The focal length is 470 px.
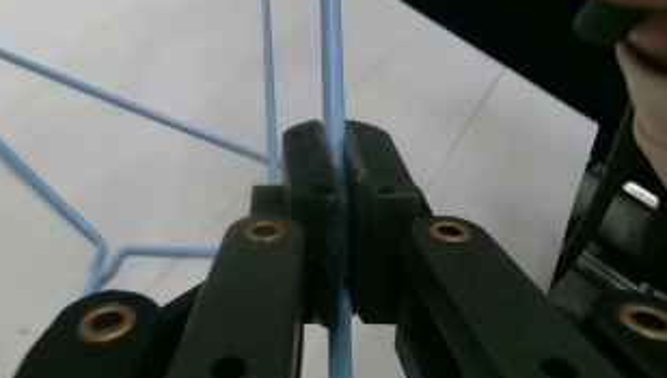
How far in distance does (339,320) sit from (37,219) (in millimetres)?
210

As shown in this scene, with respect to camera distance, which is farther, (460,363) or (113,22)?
(113,22)

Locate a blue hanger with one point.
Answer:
[333, 74]

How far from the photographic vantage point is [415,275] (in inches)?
3.08

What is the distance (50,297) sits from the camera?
0.709 ft

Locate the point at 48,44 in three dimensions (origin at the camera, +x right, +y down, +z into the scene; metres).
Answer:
(-0.193, -0.098, 0.305)

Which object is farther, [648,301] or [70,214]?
[70,214]

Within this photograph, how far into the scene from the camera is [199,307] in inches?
2.40

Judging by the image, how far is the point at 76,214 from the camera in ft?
0.792

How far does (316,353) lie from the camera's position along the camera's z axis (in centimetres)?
24.7

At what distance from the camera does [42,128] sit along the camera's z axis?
266mm

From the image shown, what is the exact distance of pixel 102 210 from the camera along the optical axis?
0.824 ft

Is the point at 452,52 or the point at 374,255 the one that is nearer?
the point at 374,255

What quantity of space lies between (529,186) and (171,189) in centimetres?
28.1

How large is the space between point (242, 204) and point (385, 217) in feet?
0.688

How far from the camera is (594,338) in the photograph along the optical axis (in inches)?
2.56

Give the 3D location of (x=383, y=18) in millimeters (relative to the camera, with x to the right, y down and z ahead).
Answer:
(47, -164, 461)

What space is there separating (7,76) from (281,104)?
178mm
